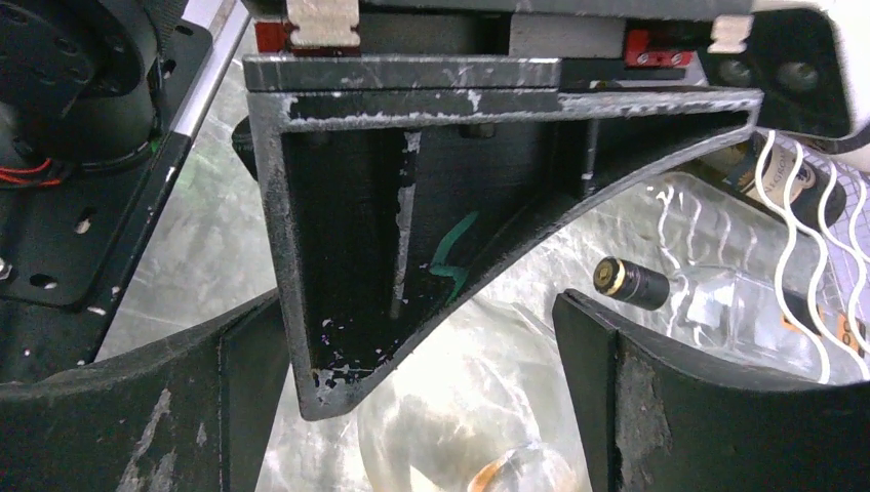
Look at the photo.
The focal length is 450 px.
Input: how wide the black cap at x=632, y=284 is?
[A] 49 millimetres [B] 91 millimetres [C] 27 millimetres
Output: C
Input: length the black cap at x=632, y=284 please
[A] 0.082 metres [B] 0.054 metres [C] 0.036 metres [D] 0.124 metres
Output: B
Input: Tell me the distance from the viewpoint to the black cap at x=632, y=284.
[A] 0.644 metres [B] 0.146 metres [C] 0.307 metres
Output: C
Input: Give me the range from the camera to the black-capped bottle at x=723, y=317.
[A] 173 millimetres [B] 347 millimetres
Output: B
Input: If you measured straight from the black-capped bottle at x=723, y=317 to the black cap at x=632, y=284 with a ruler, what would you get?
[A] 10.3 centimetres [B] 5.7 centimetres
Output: A
